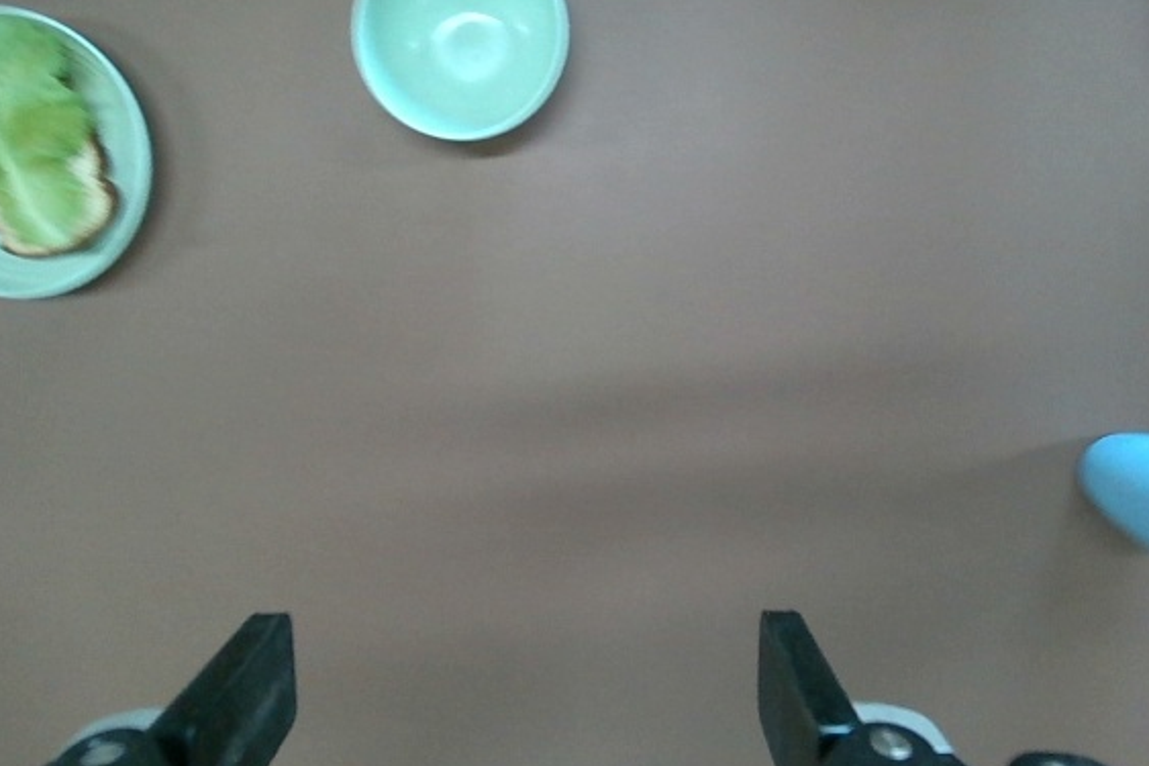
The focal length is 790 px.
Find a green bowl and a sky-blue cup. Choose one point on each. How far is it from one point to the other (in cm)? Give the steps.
Green bowl: at (460, 29), depth ≈ 54.0 cm
Sky-blue cup: at (1131, 472), depth ≈ 51.6 cm
Gap across the image ≈ 53.6 cm
Depth gap = 54.0 - 51.6 = 2.4 cm
Straight-line distance = √(gap across the image² + depth gap²) = √(53.6² + 2.4²) = 53.7 cm
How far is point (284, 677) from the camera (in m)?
0.148
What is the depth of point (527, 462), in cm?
58.8
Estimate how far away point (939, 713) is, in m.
0.600
